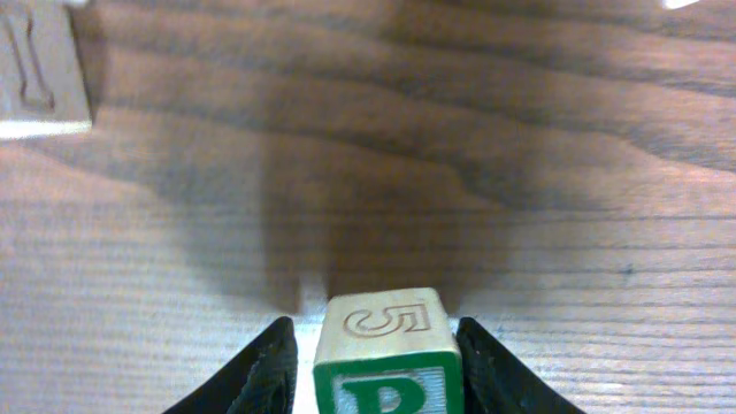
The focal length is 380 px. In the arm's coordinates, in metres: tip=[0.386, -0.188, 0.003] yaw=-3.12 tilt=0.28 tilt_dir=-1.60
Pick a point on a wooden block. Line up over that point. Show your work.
Wooden block: at (386, 360)
Going straight down, the gripper lands at: (367, 339)
Error right in the image ~ 0.003 m
Error up in the image ~ 0.009 m, after correcting for the viewing angle (in raw pixels, the point is below the landing spot)
Image right, in the arm's axes = (cos(yaw), sin(yaw)) = (cos(-3.12), sin(-3.12)) = (-1.000, -0.022)
Image up, in the arm's axes = (-sin(yaw), cos(yaw)) = (0.022, -1.000)
Move = error right * image right + error up * image up = 0.003 * (-1.000, -0.022) + 0.009 * (0.022, -1.000) = (-0.003, -0.009) m
Goal = tip + move = (0.386, -0.188) + (-0.003, -0.009) = (0.383, -0.197) m
Distance to move = sqrt((-0.003)**2 + (-0.009)**2) = 0.009 m
Lined up before moving (within 0.02 m)? 0.009 < 0.02, so yes
